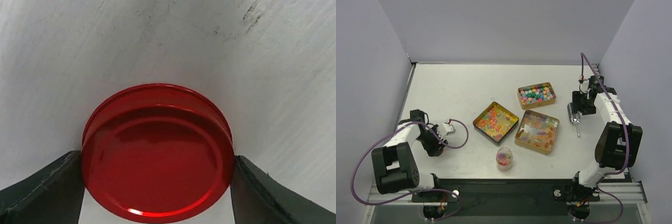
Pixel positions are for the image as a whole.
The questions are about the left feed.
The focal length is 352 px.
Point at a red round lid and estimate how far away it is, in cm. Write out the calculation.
Position in the image: (158, 153)
Endpoints: (81, 153), (233, 153)
Size in pixels = 233 - 81 = 152 px
Physical size ≈ 5.9 cm
Distance from the camera = focal length × physical size / size in pixels = 352 × 5.9 / 152 = 13.7 cm
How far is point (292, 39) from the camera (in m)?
0.128
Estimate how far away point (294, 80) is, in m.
0.137
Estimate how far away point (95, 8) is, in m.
0.119
